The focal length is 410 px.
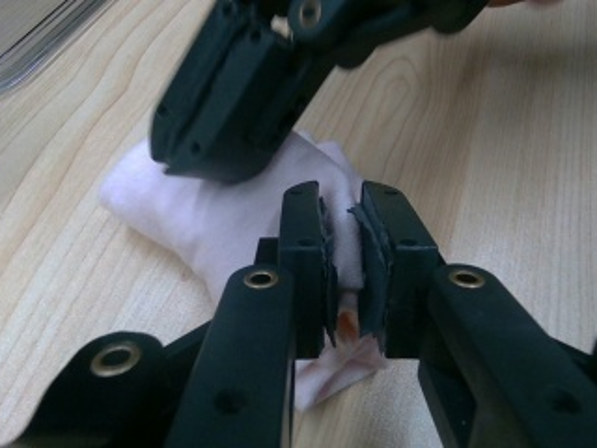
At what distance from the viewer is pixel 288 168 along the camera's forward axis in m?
0.106

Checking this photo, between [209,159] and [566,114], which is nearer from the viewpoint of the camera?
[209,159]

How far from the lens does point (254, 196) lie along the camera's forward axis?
0.106 meters

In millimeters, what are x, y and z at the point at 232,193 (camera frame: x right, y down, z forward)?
(-17, -8, 107)

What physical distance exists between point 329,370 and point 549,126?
13.3 centimetres

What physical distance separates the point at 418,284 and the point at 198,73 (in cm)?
6.4

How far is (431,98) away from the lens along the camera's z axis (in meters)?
0.167

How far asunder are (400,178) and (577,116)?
0.264 feet

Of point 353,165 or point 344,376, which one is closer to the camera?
point 344,376

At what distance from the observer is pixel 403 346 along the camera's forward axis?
0.074 m

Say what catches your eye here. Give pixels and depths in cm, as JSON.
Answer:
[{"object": "cloth", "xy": [196, 211], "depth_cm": 10.8}]

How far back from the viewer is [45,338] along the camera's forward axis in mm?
123

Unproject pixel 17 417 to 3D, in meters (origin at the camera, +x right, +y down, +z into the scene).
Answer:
(-0.077, 0.053, 0.112)

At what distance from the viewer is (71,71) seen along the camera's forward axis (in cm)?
18.7

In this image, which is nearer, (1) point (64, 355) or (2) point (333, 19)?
(2) point (333, 19)

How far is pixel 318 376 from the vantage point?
9.4 cm

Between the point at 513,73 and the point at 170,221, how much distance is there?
0.157m

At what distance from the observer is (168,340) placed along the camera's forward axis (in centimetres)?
12.1
